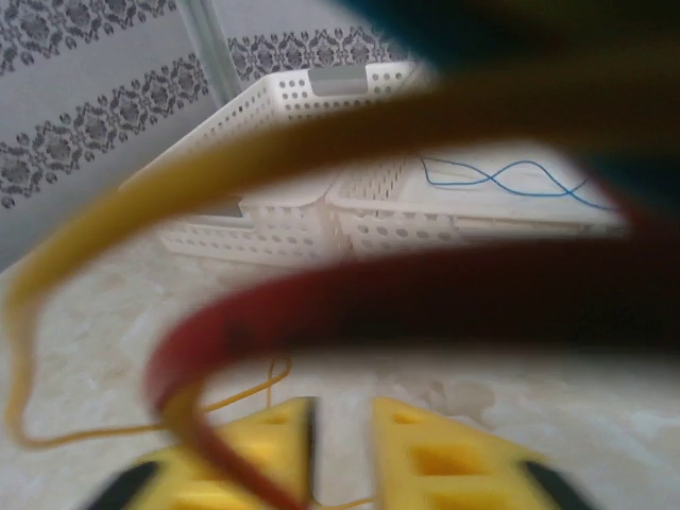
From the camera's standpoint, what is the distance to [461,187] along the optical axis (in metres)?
0.408

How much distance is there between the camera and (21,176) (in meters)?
0.527

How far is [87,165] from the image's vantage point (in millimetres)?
591

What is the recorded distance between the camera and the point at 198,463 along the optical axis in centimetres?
6.6

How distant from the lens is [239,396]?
0.926 feet

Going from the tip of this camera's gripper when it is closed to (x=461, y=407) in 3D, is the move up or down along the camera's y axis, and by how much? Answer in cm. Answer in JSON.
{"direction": "down", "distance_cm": 5.2}

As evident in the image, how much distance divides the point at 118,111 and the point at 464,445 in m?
0.692

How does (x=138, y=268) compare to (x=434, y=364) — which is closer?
(x=434, y=364)

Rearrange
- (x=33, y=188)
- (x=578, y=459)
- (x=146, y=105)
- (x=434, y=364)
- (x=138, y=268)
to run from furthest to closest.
(x=146, y=105), (x=33, y=188), (x=138, y=268), (x=434, y=364), (x=578, y=459)

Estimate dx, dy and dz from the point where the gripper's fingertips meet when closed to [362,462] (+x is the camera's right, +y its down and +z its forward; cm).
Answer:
(1.2, 7.8, 14.0)

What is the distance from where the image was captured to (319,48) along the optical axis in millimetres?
625

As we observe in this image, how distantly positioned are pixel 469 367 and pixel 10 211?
57.7cm

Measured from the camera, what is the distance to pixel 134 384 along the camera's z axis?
12.16 inches

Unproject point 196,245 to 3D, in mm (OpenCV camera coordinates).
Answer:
(-136, -13, 395)

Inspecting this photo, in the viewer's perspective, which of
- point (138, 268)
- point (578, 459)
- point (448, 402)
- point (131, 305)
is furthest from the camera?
point (138, 268)

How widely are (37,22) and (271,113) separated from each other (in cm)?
29.9

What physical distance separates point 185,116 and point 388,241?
1.815 feet

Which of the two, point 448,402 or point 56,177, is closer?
point 448,402

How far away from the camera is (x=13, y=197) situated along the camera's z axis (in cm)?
52.3

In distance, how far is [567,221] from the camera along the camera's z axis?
23.1cm

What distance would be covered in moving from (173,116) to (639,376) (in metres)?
0.706

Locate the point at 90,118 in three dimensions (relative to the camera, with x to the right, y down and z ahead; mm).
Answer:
(-351, -198, 582)

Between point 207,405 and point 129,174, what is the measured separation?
49.1 centimetres

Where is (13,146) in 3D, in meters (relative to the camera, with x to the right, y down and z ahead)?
(-0.406, -0.141, 0.513)

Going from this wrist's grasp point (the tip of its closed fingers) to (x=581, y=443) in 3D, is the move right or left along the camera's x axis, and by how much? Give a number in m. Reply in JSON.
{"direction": "right", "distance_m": 0.126}

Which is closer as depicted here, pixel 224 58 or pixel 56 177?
pixel 56 177

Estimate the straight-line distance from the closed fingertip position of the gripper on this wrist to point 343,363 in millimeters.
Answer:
196
